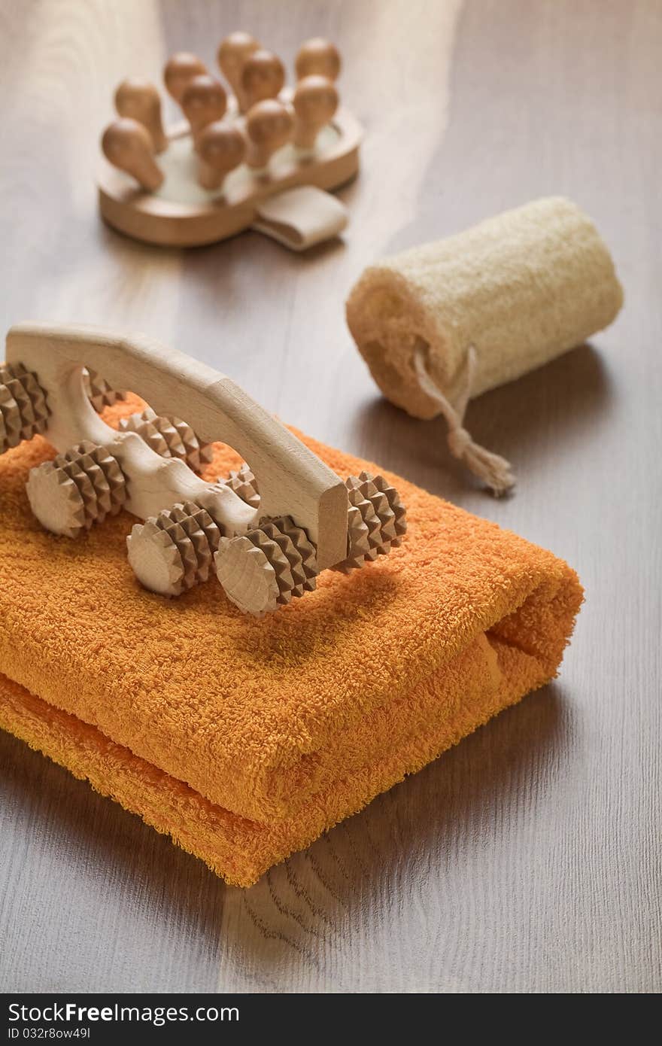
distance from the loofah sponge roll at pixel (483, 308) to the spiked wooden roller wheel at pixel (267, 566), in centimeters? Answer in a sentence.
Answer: Between the loofah sponge roll at pixel (483, 308) and the spiked wooden roller wheel at pixel (267, 566), the distance is 25.7 centimeters.
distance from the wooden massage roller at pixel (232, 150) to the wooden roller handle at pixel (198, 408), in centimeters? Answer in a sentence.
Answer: Between the wooden massage roller at pixel (232, 150) and the wooden roller handle at pixel (198, 408), the distance is 38.2 centimeters.
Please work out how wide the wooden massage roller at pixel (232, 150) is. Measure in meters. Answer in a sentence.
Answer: The breadth of the wooden massage roller at pixel (232, 150) is about 0.101 meters.
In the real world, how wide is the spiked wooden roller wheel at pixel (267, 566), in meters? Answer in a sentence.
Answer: To fit around the spiked wooden roller wheel at pixel (267, 566), the fingers should spread 0.034 meters.
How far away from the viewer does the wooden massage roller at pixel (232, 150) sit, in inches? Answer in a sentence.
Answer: The depth of the wooden massage roller at pixel (232, 150) is 44.2 inches.
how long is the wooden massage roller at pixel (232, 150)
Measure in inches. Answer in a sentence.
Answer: A ruler laid along the wooden massage roller at pixel (232, 150) would read about 5.6 inches.
